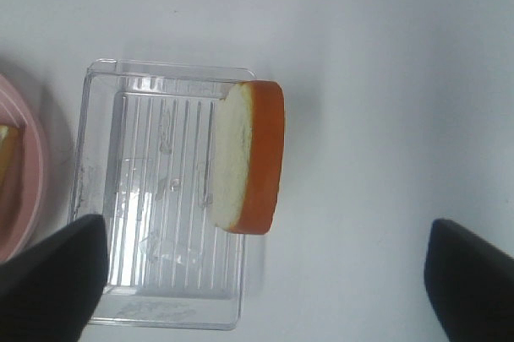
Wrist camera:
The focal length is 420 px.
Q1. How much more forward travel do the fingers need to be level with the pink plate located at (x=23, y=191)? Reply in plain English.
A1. Ignoring sideways offset, the pink plate is ahead of the fingertips along the gripper's pointing direction by 22.1cm.

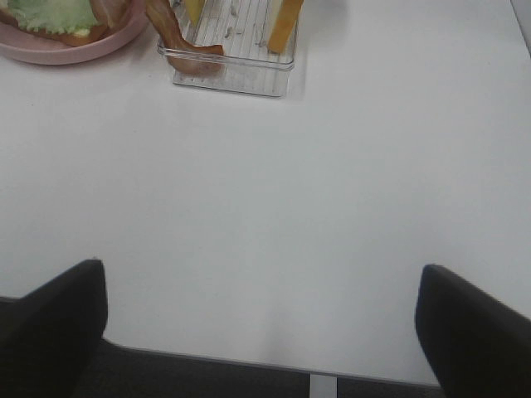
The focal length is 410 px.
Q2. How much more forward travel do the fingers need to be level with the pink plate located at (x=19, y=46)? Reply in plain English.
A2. Ignoring sideways offset, the pink plate is ahead of the fingertips along the gripper's pointing direction by 36.2cm.

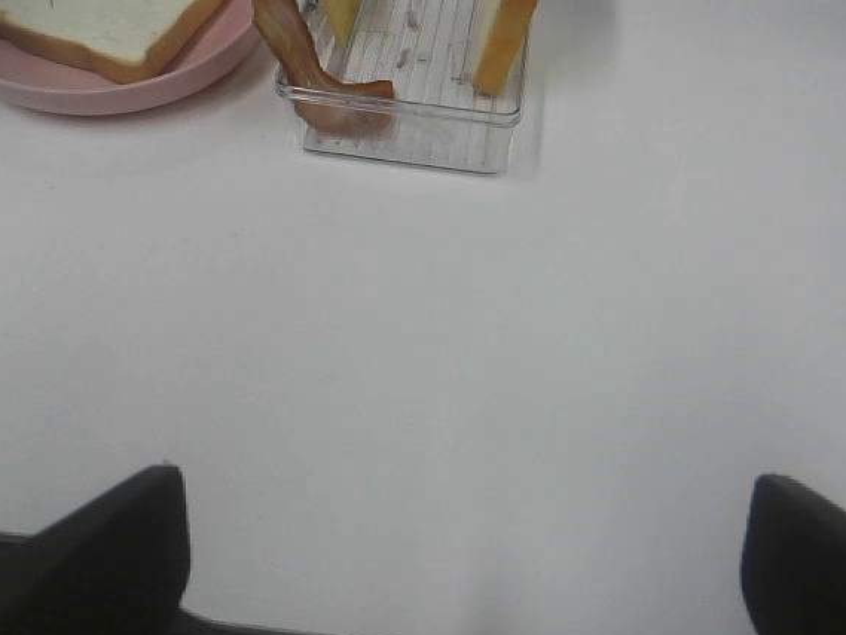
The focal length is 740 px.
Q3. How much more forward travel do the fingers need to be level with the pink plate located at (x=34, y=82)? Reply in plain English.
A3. Ignoring sideways offset, the pink plate is ahead of the fingertips along the gripper's pointing direction by 36.1cm.

